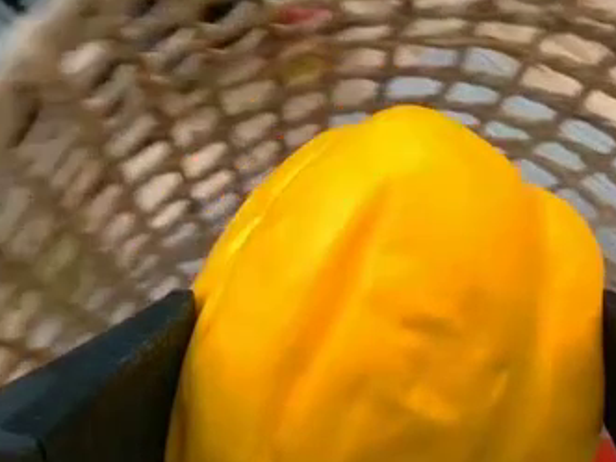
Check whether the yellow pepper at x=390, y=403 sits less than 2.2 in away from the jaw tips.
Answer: Yes.
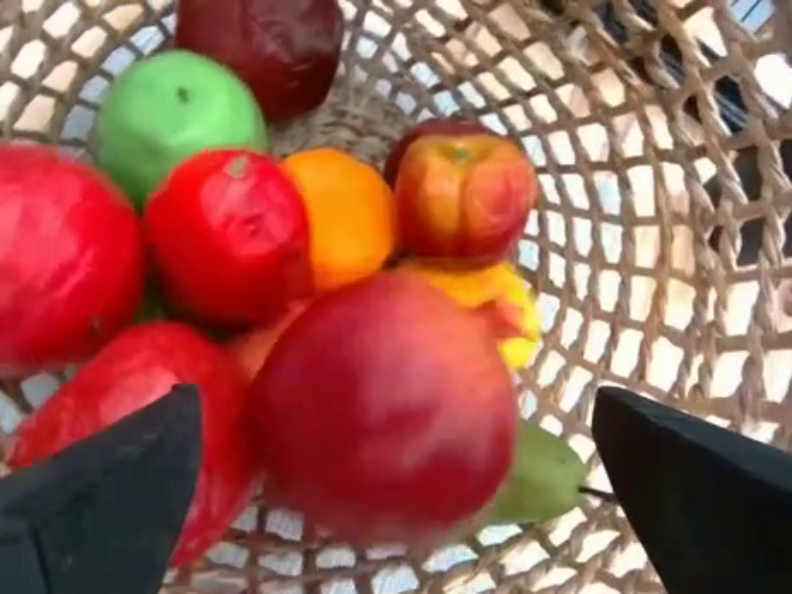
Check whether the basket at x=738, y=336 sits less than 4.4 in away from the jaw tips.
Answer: No.
